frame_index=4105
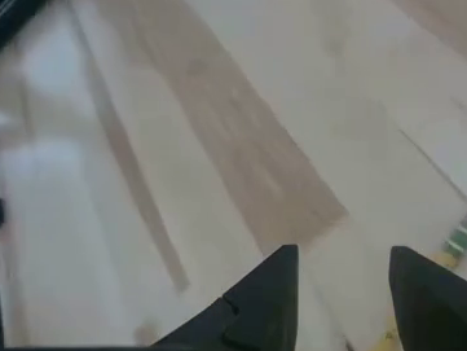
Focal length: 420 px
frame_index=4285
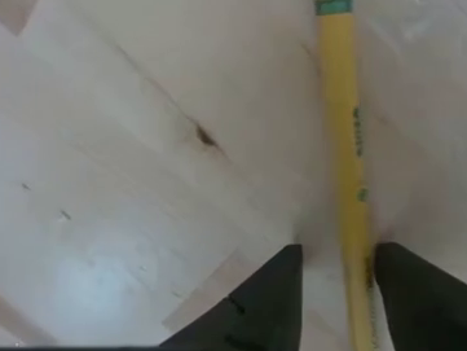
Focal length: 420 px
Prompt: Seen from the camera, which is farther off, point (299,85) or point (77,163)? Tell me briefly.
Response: Point (77,163), by depth.

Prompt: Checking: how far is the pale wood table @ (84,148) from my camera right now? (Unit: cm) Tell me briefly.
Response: 10.4 cm, roughly.

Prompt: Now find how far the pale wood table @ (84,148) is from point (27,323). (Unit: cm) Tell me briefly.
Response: 6.1 cm

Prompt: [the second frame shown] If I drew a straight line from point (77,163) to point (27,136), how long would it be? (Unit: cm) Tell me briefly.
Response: Best guess: 1.3 cm.

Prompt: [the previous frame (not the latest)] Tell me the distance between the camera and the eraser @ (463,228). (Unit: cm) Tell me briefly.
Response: Roughly 15.6 cm.

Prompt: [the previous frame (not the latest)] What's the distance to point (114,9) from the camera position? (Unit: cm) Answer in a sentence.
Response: It's roughly 38.7 cm from the lens.

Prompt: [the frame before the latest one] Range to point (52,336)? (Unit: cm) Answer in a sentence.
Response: Its depth is about 27.4 cm.

